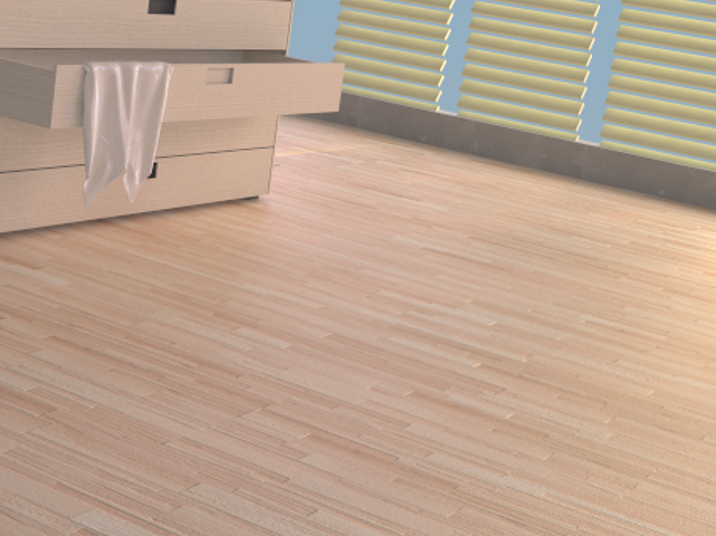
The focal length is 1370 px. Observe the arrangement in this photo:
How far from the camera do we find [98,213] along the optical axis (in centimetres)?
350

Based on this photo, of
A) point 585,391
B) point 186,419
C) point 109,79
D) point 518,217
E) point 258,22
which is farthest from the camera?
point 518,217

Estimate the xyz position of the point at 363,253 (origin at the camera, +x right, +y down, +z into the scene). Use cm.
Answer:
(1, -4, 360)

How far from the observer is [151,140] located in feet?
10.7

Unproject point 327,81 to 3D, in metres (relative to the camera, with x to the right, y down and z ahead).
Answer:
(-0.09, -0.52, 3.83)

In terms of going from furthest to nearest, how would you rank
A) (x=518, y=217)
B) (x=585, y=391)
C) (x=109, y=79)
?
(x=518, y=217)
(x=109, y=79)
(x=585, y=391)

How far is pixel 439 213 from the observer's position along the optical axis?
14.0 feet

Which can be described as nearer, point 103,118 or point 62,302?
point 62,302

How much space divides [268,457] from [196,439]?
0.12 metres

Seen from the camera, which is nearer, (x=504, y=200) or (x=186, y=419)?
(x=186, y=419)

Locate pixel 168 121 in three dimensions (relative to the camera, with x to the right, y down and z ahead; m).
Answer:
(-0.45, -0.35, 3.31)

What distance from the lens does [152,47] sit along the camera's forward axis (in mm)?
3506

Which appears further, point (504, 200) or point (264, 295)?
point (504, 200)

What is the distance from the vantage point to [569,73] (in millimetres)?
5293

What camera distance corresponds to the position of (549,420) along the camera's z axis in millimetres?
2518

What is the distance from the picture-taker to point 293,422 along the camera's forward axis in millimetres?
2345

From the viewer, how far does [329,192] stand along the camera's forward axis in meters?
4.34

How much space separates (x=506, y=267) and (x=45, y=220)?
1191mm

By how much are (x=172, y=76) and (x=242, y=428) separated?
1.25m

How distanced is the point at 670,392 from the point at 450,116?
2.94 m

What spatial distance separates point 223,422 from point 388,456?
0.92 ft

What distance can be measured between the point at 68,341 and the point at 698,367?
1.33 m

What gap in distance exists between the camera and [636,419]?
259 cm
